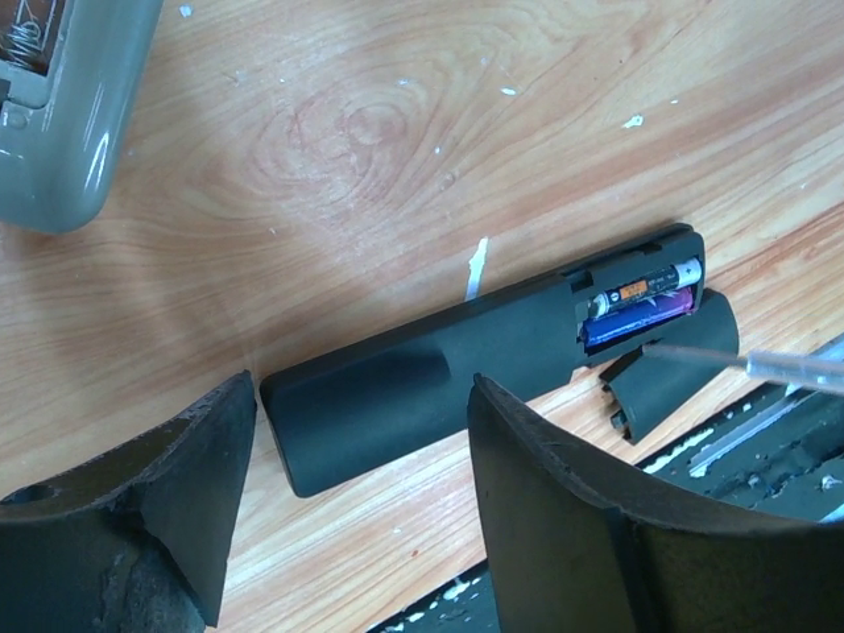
I need to line up with the screwdriver located at column 787, row 368. How far sideways? No need to be exact.
101 mm to the right
how far away is the screwdriver located at column 787, row 368 from the camera in this shot
No need to be exact.
133 mm
